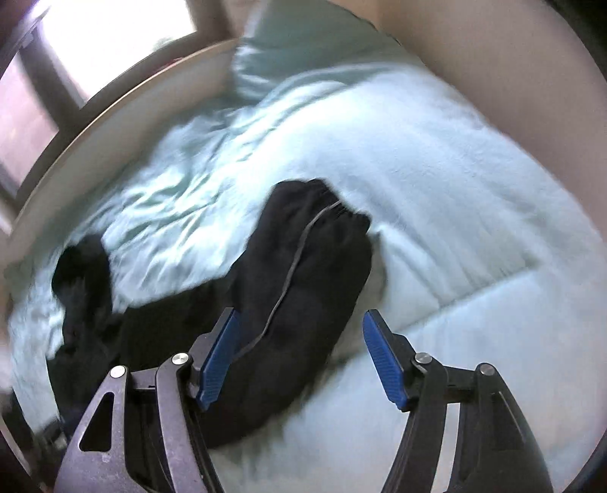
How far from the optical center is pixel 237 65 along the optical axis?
1.267ft

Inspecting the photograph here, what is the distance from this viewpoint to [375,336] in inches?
3.55

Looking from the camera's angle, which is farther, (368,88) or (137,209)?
(137,209)

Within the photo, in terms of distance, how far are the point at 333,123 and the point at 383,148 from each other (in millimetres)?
86

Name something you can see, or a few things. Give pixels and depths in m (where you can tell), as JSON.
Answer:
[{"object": "hood", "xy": [79, 273]}, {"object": "window", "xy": [95, 45]}, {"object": "blue duvet", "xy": [436, 182], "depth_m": 0.176}, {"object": "sleeve", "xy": [303, 273]}]

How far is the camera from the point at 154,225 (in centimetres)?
44.1

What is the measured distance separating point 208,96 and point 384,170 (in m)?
0.541

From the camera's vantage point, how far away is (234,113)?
47.1 cm

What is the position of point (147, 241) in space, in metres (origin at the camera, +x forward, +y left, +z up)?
(0.431, 0.342, 0.021)

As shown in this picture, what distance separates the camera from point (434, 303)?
0.172 metres

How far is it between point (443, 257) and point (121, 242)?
63.7 centimetres

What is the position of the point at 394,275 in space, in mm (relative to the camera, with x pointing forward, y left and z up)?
(194, -81, -21)

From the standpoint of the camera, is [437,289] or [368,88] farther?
[368,88]

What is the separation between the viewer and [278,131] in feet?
1.114

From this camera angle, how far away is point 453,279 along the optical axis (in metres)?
0.166

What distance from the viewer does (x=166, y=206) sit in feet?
1.491

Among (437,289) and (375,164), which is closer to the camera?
(437,289)

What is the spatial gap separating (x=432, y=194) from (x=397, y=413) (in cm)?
20.2
